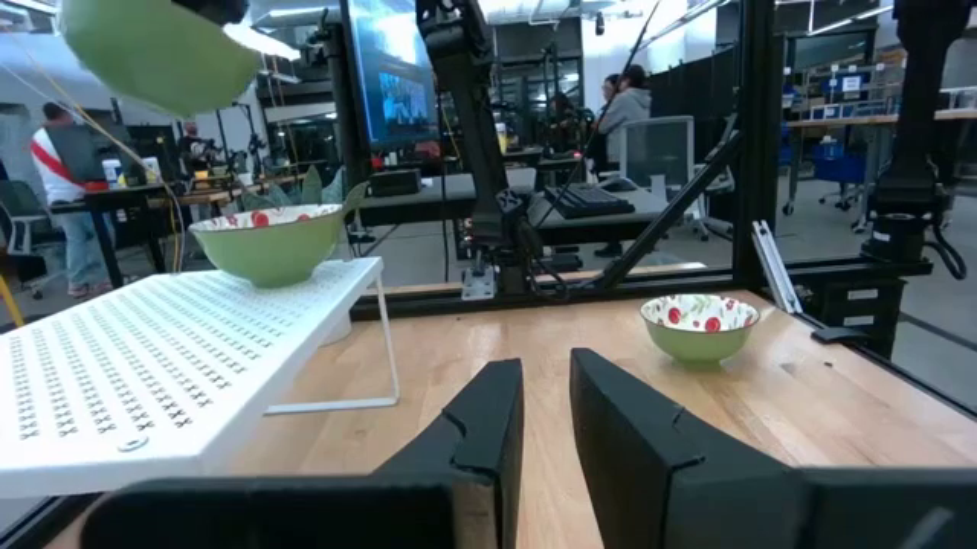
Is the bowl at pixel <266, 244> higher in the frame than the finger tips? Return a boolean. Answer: True
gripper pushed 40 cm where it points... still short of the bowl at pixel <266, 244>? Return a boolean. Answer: False
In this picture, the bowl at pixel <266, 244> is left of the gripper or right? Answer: left
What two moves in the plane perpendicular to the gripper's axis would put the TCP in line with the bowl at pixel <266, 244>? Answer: Left 17.6 cm; down 4.4 cm
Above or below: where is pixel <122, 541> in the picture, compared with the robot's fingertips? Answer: Below
